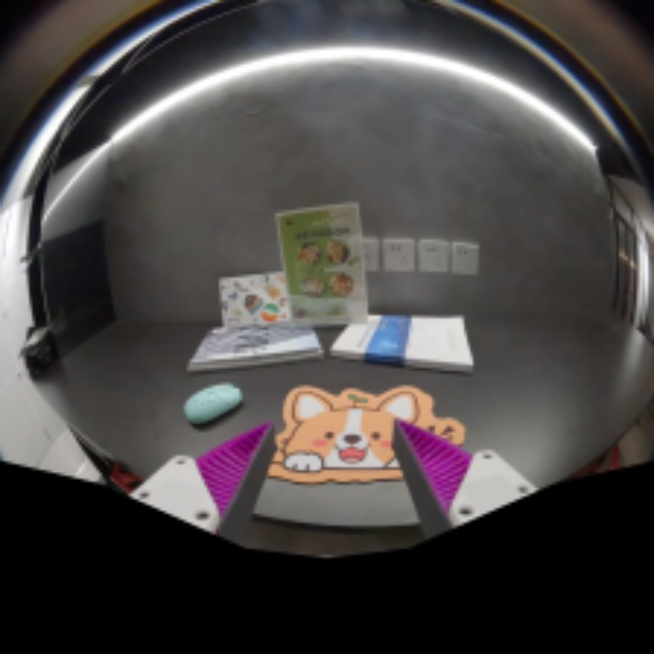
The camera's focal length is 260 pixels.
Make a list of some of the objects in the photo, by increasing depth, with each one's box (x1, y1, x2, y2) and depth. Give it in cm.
1. corgi dog mat: [269, 385, 467, 485], 32.2 cm
2. teal computer mouse: [184, 385, 242, 423], 36.1 cm
3. white book with blue band: [330, 315, 473, 374], 55.9 cm
4. grey patterned book: [187, 324, 324, 371], 57.5 cm
5. green menu sign: [274, 204, 368, 324], 62.2 cm
6. white wall socket: [453, 242, 479, 274], 64.7 cm
7. white wall socket: [418, 239, 450, 272], 65.9 cm
8. white wall socket: [382, 239, 415, 272], 67.3 cm
9. white wall socket: [362, 236, 380, 272], 67.5 cm
10. white patterned card: [219, 272, 289, 327], 72.7 cm

